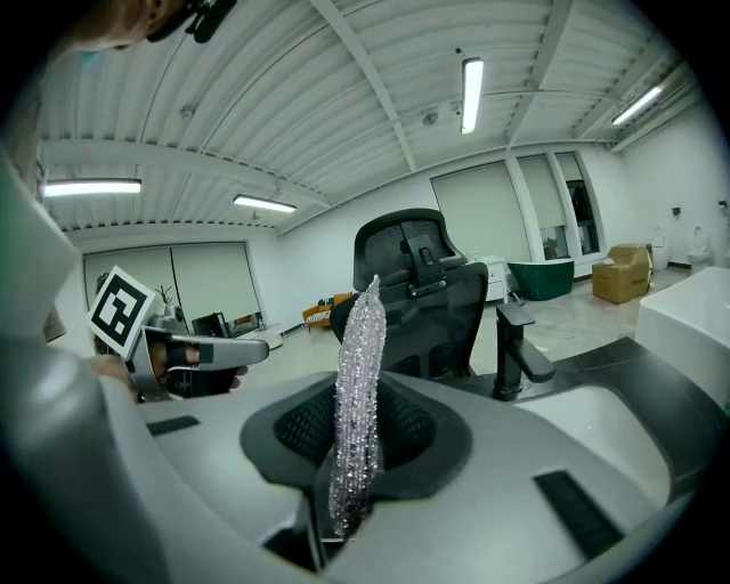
**Question:** how far away is the spot at (212,311) from the camera in this shot
Answer in feet.
**Answer:** 9.7 ft

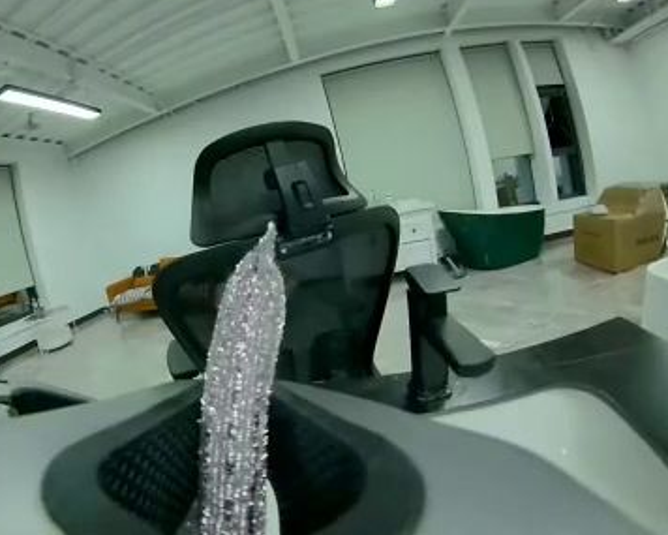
**Question:** how far away is the spot at (396,70) from the camera in this shot
Answer in feet.
**Answer:** 10.1 ft

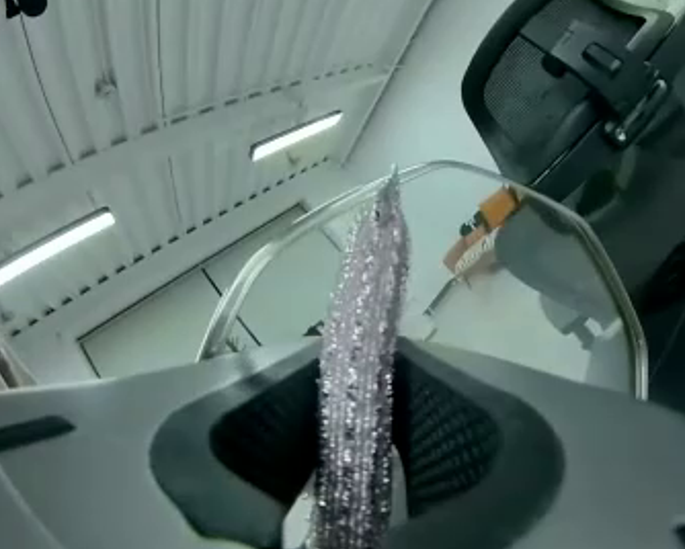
**Question:** how far away is the spot at (144,345) from the camera in this shot
Answer in feet.
**Answer:** 11.7 ft

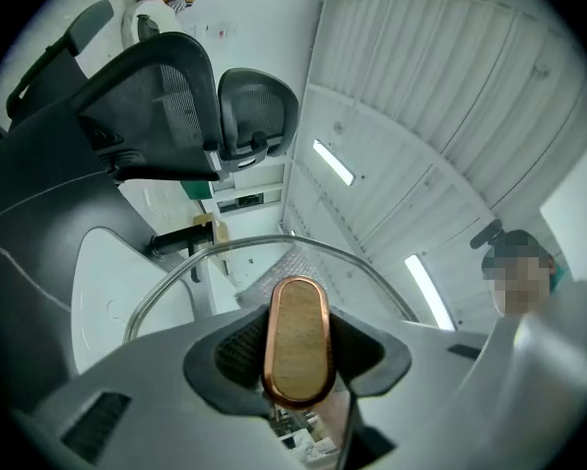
**Question:** how far away is the spot at (306,218) from the camera in this shot
Answer in feet.
**Answer:** 13.8 ft

